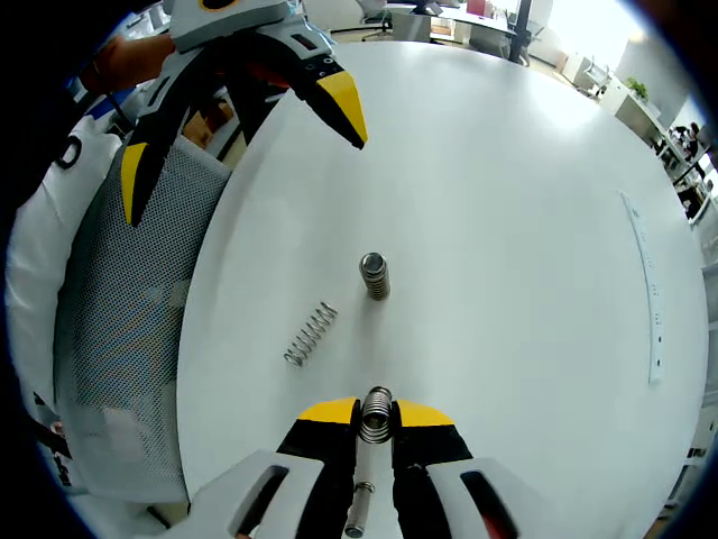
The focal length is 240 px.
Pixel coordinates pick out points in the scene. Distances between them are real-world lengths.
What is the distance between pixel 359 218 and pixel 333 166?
0.239 feet

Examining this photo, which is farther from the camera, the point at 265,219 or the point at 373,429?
the point at 265,219

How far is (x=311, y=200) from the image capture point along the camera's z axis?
0.690 ft

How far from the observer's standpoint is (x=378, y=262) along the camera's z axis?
0.12 m

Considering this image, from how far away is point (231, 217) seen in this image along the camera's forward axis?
21.7 cm

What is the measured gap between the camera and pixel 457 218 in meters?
0.19

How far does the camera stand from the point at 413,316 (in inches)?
6.88

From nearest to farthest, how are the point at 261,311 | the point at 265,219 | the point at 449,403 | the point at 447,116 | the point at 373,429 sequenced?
the point at 373,429
the point at 449,403
the point at 261,311
the point at 265,219
the point at 447,116

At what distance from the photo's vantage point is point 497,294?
6.82 inches

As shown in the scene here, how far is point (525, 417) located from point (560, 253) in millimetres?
156

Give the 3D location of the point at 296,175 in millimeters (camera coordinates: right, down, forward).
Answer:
(-77, -118, 222)

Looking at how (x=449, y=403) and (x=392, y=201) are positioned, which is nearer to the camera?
(x=449, y=403)

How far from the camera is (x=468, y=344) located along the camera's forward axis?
0.544 feet

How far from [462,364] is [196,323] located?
243mm

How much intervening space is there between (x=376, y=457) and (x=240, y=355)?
13.9 centimetres

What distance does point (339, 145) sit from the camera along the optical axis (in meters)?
0.23

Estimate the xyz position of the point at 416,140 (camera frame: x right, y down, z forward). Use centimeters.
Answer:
(5.1, -16.2, 22.3)

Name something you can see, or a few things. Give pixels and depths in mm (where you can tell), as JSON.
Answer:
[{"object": "metal pin", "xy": [361, 494]}, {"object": "mesh chair", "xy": [123, 337]}, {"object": "spring", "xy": [377, 414], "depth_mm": 93}]
